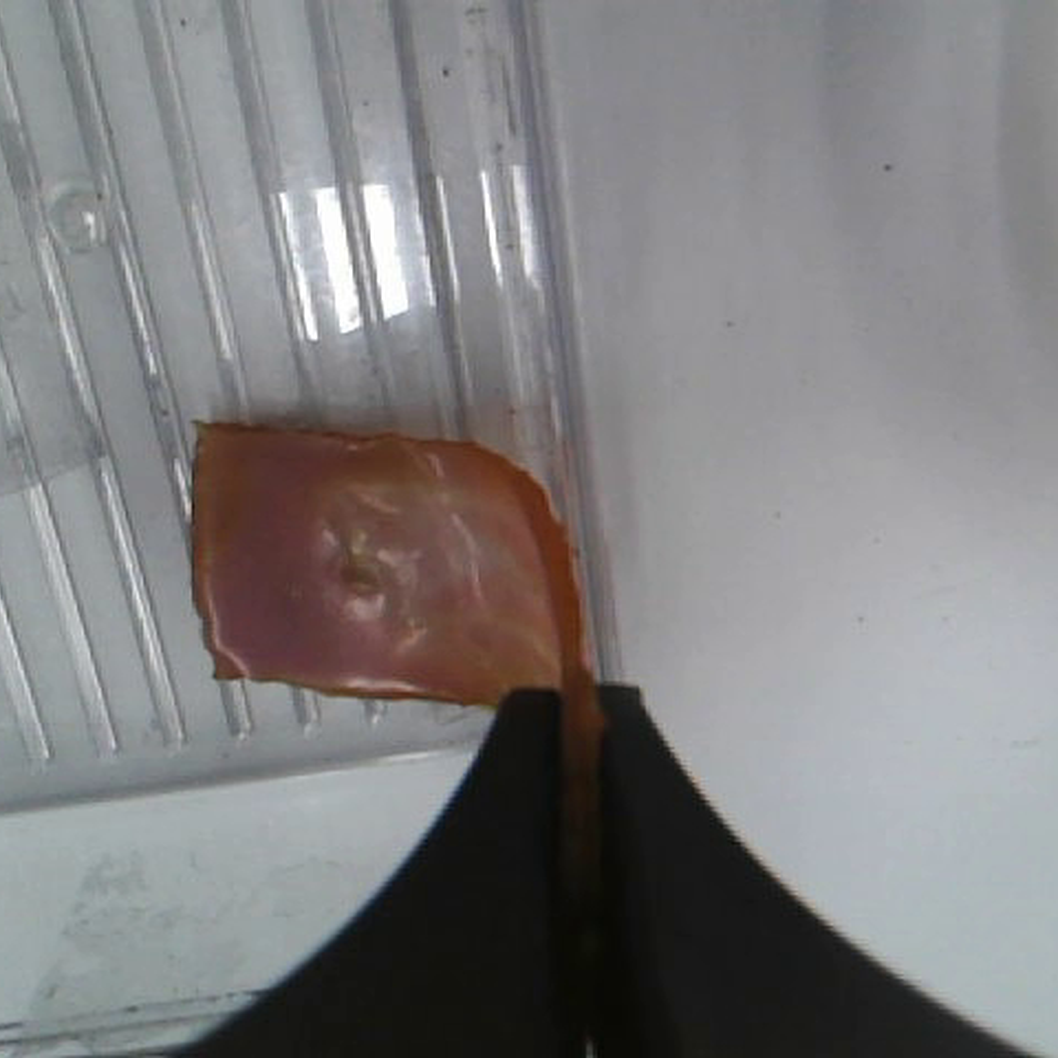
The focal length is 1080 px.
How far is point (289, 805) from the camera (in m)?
0.186
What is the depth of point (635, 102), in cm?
15.5
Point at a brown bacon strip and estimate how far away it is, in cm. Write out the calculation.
Location: (382, 589)
Edges: (381, 696), (399, 437)
Size in pixels = √((399 - 381)² + (696 - 437)²) = 260 px
Physical size ≈ 4.0 cm
Depth = focal length · physical size / size in pixels = 1080 · 4.0 / 260 = 16.6 cm
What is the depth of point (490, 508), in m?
0.160
